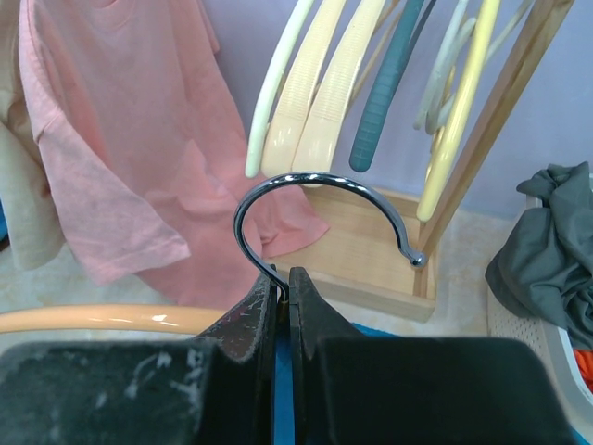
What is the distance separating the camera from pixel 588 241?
438 millimetres

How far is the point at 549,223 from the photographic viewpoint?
1.509ft

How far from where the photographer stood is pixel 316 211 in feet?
2.42

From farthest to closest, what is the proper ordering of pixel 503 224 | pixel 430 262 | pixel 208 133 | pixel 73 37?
pixel 503 224 → pixel 208 133 → pixel 430 262 → pixel 73 37

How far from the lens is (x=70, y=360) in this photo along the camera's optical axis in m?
0.03

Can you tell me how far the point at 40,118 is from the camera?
0.29 metres

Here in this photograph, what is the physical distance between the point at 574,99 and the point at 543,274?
353 mm

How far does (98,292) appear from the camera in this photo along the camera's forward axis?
61.9cm

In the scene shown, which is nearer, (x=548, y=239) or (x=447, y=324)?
(x=548, y=239)

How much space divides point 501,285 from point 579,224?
0.387 ft

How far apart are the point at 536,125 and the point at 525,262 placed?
1.063 ft

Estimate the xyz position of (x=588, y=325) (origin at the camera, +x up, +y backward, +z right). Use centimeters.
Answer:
(-12.2, -43.5, 35.5)

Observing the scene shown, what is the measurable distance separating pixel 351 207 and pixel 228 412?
72.8 cm

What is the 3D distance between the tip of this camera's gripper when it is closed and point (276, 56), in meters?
0.17

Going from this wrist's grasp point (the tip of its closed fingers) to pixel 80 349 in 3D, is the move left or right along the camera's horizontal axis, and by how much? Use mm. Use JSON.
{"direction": "left", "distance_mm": 17}

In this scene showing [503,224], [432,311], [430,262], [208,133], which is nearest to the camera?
[432,311]

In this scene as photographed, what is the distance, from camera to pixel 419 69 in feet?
2.05

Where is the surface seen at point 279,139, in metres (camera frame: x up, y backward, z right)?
(0.059, -0.249, -0.012)

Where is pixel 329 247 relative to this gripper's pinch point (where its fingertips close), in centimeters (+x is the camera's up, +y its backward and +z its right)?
(-2.2, -53.5, 6.6)

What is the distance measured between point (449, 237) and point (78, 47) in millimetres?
661

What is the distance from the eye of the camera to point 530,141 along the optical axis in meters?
0.66

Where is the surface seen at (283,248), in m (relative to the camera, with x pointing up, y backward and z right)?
(-0.043, -0.674, -0.023)

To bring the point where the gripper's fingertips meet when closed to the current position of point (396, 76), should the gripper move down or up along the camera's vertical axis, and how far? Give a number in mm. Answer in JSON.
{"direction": "up", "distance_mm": 114}

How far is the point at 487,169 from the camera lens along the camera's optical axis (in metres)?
0.72

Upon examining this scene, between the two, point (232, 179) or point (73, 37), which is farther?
point (232, 179)

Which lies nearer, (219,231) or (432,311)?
(432,311)

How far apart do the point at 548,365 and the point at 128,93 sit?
1.893 feet
